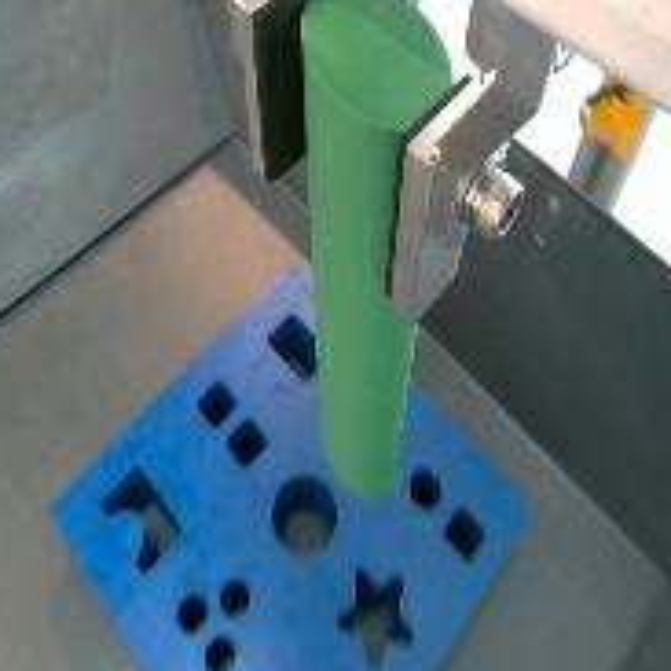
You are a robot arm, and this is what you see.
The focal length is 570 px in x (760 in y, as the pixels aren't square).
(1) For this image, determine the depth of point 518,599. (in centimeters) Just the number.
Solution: 40.9
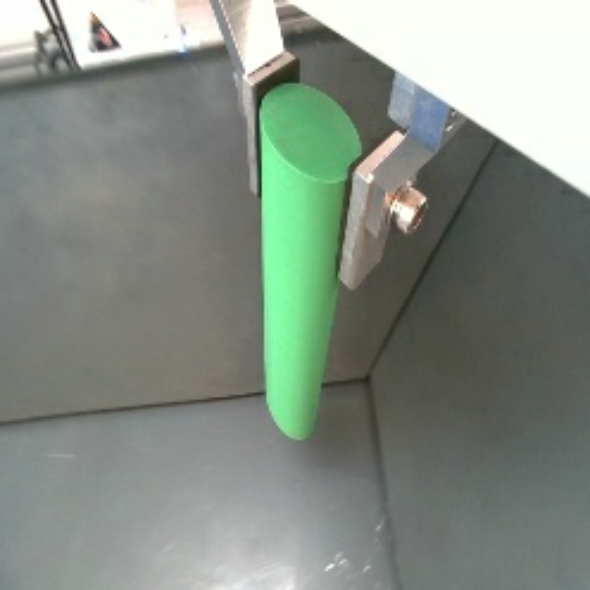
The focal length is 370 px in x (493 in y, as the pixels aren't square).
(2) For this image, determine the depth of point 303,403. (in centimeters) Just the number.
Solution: 20.5
